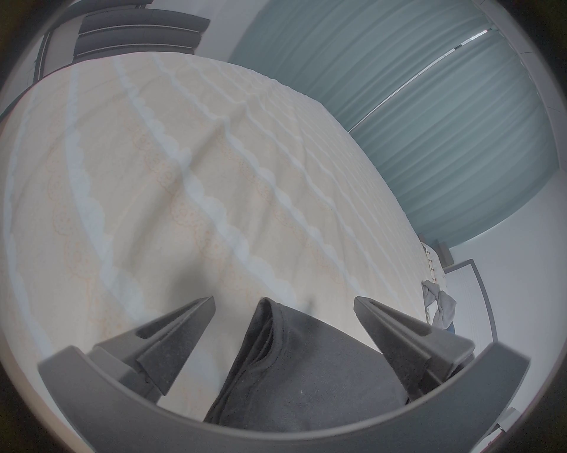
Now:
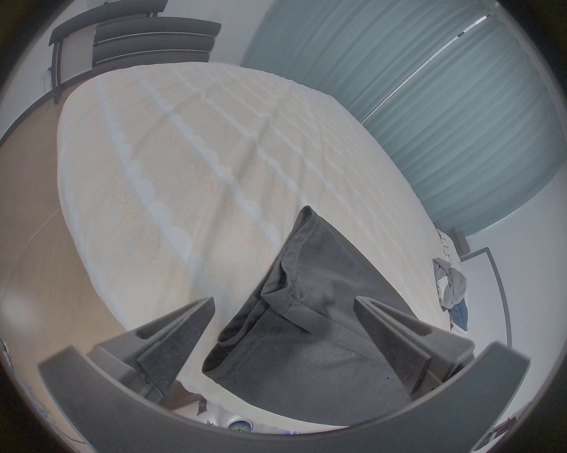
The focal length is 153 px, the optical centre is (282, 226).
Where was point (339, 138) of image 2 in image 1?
[326, 150]
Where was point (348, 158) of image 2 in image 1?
[338, 178]
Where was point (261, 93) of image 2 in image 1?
[228, 89]
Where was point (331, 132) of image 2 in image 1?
[318, 142]
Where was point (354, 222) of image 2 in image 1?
[346, 284]
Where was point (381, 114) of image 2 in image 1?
[369, 123]
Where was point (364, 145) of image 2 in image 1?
[353, 158]
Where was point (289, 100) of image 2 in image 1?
[266, 100]
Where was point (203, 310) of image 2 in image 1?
on the gripper
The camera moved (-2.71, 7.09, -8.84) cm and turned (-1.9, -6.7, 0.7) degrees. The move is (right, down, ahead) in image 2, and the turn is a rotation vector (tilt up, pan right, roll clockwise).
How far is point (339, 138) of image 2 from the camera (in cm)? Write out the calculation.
Match in image 1: (326, 150)
Lens distortion: too large to triangulate
Depth by eye ~ 41.4 cm
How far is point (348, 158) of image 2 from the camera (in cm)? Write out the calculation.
Match in image 1: (338, 178)
Lens distortion: too large to triangulate
Depth by eye ~ 36.6 cm
